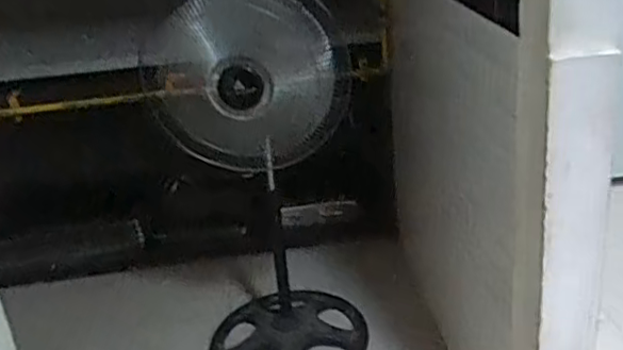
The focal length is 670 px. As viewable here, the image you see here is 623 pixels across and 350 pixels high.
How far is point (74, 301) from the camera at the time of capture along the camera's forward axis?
2.076 metres

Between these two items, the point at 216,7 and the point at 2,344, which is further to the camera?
the point at 216,7

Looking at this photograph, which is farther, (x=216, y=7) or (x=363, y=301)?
(x=363, y=301)

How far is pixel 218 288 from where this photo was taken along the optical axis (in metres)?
2.256

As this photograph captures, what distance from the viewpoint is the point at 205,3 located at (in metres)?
1.465

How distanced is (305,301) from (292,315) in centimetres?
9.0

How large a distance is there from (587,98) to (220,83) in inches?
33.38

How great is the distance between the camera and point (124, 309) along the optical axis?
207.8 centimetres

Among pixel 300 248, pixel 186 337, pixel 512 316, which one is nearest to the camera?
pixel 512 316

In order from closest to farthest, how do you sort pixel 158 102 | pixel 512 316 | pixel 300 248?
pixel 512 316 < pixel 158 102 < pixel 300 248

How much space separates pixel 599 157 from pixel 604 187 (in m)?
0.076

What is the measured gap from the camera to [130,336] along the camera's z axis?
6.736 feet

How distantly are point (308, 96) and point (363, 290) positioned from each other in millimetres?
793

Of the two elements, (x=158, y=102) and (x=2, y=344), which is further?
(x=158, y=102)

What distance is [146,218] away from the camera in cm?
258.0

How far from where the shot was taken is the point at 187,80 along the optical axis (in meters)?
1.634

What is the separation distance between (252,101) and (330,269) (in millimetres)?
986

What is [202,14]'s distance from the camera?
58.41 inches

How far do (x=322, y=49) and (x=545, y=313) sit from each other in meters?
0.729

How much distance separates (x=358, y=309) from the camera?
2.111 metres

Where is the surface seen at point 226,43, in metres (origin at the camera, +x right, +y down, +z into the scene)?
(-0.190, -0.296, 1.511)

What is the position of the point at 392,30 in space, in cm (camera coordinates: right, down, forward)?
(24.2, -43.3, 198.3)

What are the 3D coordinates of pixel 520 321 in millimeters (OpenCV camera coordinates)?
(463, 326, 1451)
